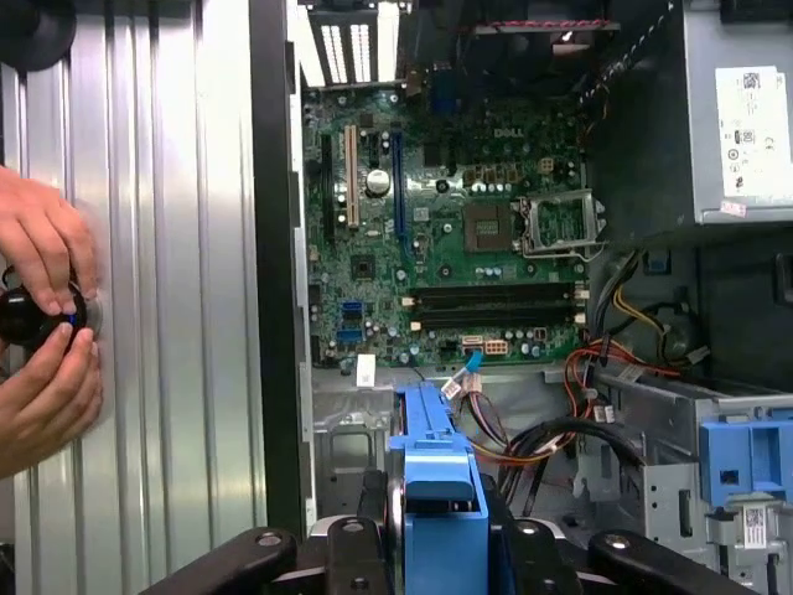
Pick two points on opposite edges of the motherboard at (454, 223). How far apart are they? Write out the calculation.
Physical size ~ 21.6 cm
Edge pixels: (451, 116), (458, 362)
Size in the image = sqrt((458 - 451)**2 + (362 - 116)**2) = 246 px
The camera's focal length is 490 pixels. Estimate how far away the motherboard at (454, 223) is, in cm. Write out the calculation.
Distance = focal length * physical size / size in the image = 490 * 21.6 / 246 = 43.0 cm
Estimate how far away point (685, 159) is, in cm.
29.8
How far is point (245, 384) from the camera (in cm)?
44.0
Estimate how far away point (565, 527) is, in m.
0.432
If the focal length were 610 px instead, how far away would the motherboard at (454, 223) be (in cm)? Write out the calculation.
Distance = focal length * physical size / size in the image = 610 * 21.6 / 246 = 53.6 cm
